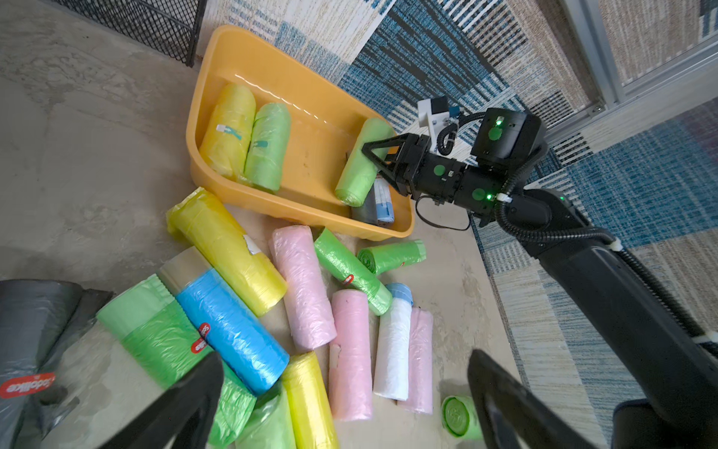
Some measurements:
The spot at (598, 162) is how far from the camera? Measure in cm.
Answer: 57.9 centimeters
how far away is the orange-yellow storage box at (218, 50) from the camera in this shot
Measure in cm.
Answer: 32.8 centimeters
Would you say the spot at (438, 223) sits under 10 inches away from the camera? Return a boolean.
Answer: False
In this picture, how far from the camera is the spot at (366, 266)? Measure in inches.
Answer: 15.8 inches
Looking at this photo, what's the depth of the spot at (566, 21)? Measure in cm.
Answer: 41.7 centimeters
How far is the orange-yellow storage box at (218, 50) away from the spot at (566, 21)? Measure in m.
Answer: 0.552 meters
